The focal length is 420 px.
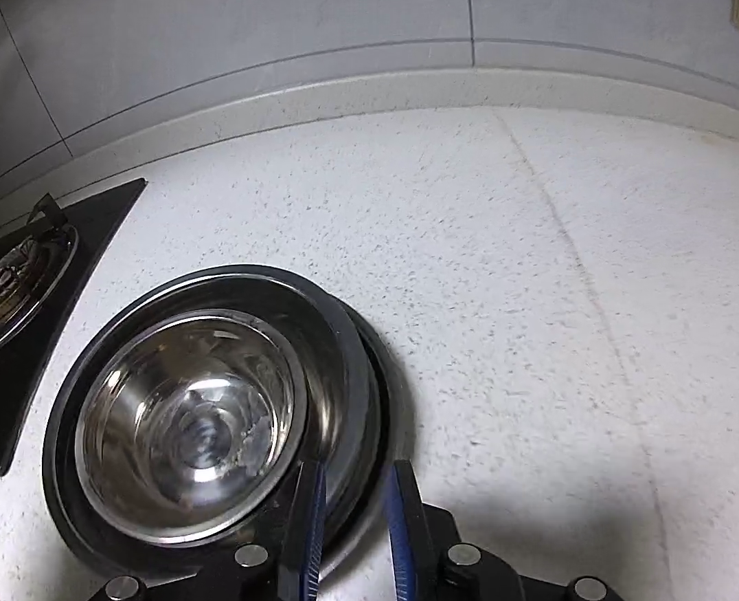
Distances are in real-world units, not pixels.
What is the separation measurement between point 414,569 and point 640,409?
20.6 cm

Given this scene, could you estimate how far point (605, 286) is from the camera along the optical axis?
27.3cm

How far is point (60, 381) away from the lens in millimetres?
279

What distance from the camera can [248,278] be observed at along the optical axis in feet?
0.776

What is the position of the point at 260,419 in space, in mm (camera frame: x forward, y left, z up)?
(200, 54, -59)

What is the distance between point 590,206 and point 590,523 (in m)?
0.269

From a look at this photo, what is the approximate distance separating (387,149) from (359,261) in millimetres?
175

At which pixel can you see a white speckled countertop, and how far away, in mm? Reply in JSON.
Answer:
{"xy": [587, 317], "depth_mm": 256}

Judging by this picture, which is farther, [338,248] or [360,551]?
[338,248]

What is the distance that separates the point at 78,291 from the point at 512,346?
1.290 feet

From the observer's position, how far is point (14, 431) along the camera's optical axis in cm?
24.8

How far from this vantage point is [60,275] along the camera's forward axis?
1.219 ft

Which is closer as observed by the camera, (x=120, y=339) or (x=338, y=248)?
(x=120, y=339)

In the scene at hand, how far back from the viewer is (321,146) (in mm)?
452

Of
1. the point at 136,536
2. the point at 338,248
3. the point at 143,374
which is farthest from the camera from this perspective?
the point at 338,248

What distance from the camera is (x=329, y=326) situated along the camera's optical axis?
207 millimetres

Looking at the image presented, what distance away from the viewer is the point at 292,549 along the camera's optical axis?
74 millimetres

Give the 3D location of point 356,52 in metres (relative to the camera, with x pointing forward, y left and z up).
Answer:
(0.461, 0.011, 0.309)
